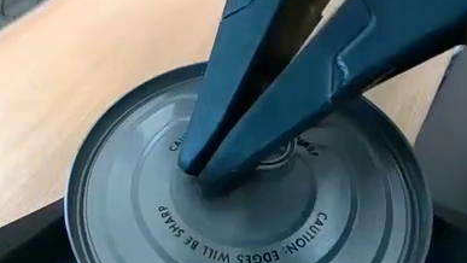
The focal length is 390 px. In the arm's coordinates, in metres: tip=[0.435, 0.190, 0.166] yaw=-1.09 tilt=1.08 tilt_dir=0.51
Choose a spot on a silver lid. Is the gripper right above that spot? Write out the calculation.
Silver lid: at (251, 235)
Going straight down, the gripper lands at: (242, 208)
Error right in the picture ≈ 0.001 m
Error up in the picture ≈ -0.017 m
Picture right, in the arm's axes = (cos(yaw), sin(yaw)) = (cos(-1.09), sin(-1.09)) = (0.462, -0.887)
Picture up, in the arm's axes = (-sin(yaw), cos(yaw)) = (0.887, 0.462)
Move = error right × picture right + error up × picture up = 0.001 × (0.462, -0.887) + (-0.017) × (0.887, 0.462) = (-0.015, -0.009) m
Target = tip + move = (0.435, 0.190) + (-0.015, -0.009) = (0.420, 0.181) m
Distance to move = √((-0.015)² + (-0.009)²) = 0.017 m
Lined up (within 0.02 m)? 0.017 < 0.02, so yes
